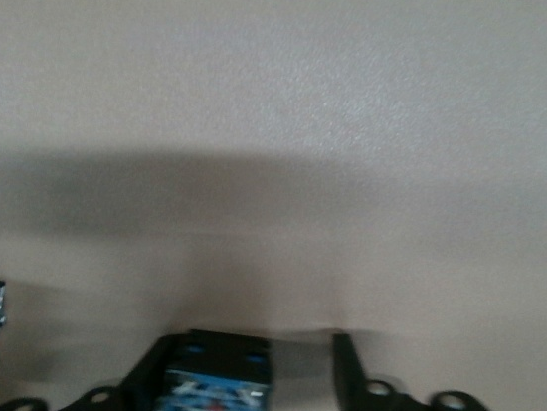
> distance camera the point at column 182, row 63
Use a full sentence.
From where the picture was taken, the point at column 182, row 63 is about 134 mm away.
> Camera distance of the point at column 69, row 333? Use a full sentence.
The point at column 69, row 333 lies at roughly 147 mm from the camera.
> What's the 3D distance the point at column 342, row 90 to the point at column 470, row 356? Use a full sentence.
Going straight from the point at column 342, row 90 to the point at column 470, row 356 covers 121 mm.
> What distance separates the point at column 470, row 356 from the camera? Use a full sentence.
Seen from the camera, the point at column 470, row 356 lies at a depth of 157 mm.
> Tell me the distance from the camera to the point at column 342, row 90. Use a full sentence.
In camera coordinates, the point at column 342, row 90 has a depth of 138 mm.
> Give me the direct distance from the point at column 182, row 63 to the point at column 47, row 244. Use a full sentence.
The Euclidean distance from the point at column 182, row 63 to the point at column 47, row 244 measures 82 mm.
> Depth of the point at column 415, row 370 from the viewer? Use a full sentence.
The distance between the lens and the point at column 415, row 370 is 157 mm.
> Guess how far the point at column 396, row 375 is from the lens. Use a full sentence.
The point at column 396, row 375 has a depth from the camera of 157 mm.
